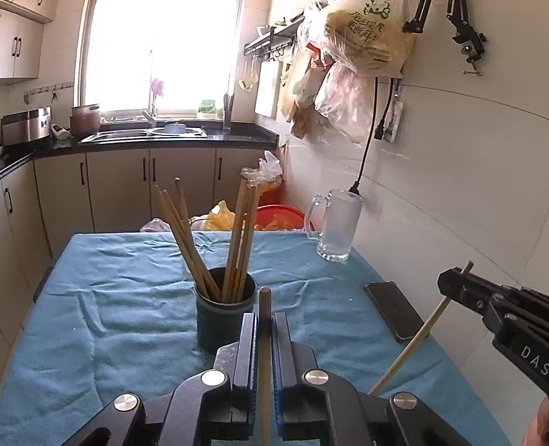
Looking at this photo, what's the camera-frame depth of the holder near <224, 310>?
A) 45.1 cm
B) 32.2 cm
B
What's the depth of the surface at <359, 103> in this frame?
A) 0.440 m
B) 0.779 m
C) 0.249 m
B
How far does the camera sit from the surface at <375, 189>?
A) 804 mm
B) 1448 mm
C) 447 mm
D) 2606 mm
A
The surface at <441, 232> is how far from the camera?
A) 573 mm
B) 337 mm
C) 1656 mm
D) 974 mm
A
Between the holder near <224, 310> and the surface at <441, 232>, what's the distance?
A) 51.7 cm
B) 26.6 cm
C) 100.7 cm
A
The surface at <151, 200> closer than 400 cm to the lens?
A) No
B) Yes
B
